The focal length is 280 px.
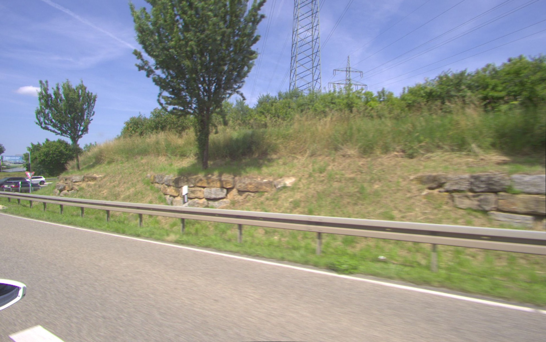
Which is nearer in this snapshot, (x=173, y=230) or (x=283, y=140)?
(x=173, y=230)

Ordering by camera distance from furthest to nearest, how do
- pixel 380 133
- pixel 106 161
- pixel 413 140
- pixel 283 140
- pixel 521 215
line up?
pixel 106 161 > pixel 283 140 > pixel 380 133 > pixel 413 140 > pixel 521 215

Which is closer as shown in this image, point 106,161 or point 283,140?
point 283,140

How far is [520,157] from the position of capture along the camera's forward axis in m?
7.44

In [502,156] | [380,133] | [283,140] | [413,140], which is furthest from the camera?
[283,140]

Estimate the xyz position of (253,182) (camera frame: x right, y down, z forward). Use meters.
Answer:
(-0.70, 0.21, 9.70)

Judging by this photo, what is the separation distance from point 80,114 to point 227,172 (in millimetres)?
12712

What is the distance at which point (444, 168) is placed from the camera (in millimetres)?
7484

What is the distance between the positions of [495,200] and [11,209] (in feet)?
63.4

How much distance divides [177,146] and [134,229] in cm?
783

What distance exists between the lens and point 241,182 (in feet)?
32.6

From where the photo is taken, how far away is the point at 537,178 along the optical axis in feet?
18.4

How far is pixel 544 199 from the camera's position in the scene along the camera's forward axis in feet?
17.9

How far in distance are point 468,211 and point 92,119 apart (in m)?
21.5

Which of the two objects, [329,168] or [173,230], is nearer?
[173,230]

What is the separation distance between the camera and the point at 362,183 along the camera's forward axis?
8.45m

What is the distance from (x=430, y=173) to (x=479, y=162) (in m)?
1.39

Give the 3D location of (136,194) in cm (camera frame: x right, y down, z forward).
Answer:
(-617, 79, 1262)

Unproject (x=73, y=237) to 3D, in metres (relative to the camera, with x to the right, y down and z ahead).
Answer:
(-5.23, 1.55, 7.32)

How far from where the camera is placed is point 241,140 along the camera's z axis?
13.2 metres

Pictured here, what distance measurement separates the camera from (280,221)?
5.91 m

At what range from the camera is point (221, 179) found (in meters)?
10.1

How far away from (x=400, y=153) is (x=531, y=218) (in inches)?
160
